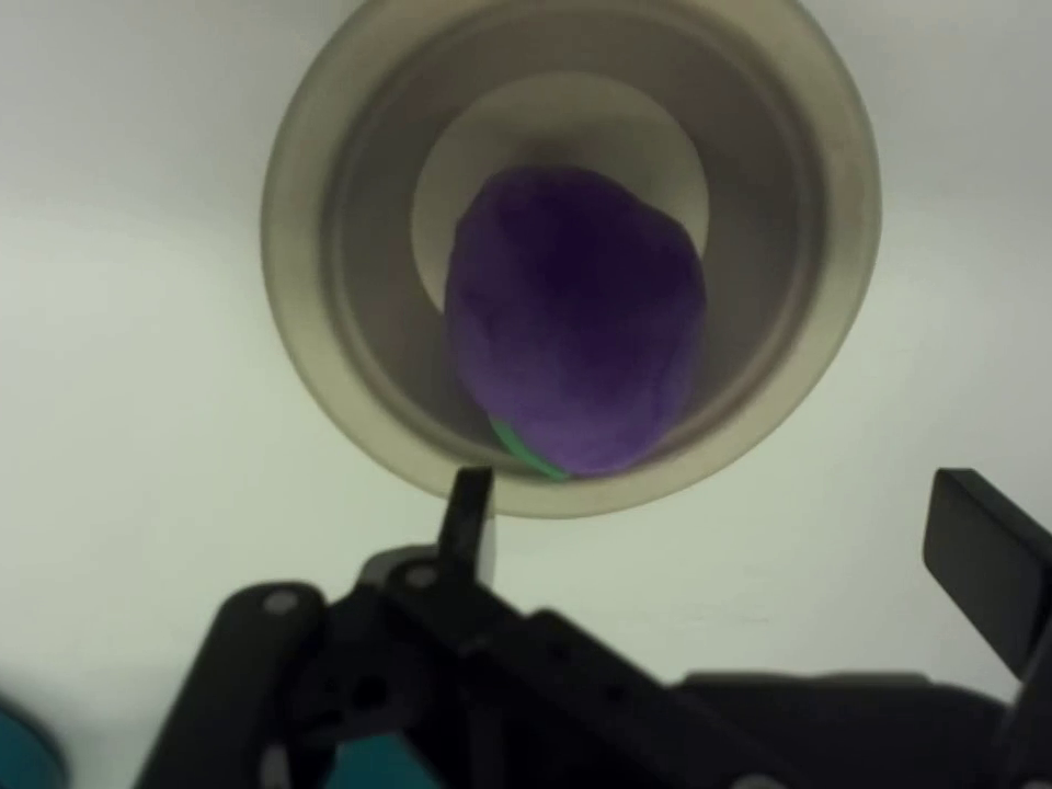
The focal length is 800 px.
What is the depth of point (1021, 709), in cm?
8.1
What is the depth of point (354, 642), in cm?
11.2
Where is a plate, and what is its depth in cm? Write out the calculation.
Pixel: (847, 220)
Edges: (262, 259), (875, 259)
Size in pixels = 875 − 262 = 613 px
Physical size ≈ 15.9 cm
Distance = focal length × physical size / size in pixels = 800 × 15.9 / 613 = 20.8 cm
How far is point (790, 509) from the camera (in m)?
0.305
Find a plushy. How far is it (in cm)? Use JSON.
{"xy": [573, 317], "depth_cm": 16.5}
